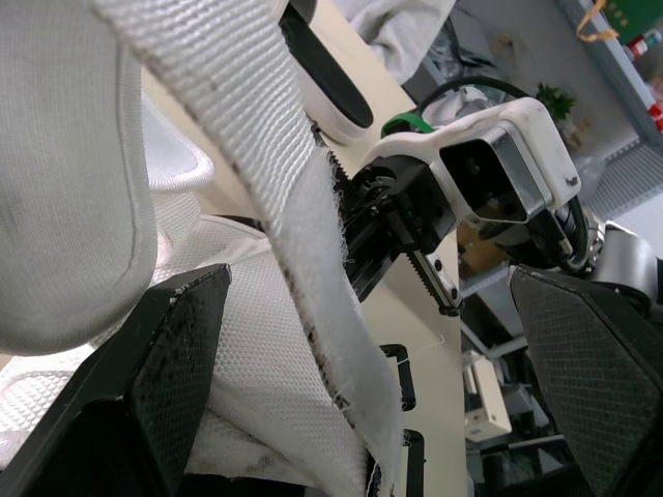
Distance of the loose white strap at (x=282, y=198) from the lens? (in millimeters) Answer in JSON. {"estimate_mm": 59}
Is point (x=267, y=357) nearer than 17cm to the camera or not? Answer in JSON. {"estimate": true}
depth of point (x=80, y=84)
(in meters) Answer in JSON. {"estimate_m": 0.062}
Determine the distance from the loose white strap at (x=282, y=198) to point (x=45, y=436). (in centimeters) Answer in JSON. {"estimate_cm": 4.4}
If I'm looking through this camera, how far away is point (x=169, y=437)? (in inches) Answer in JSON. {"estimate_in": 2.5}
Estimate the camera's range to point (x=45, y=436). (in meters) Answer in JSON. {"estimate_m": 0.053}
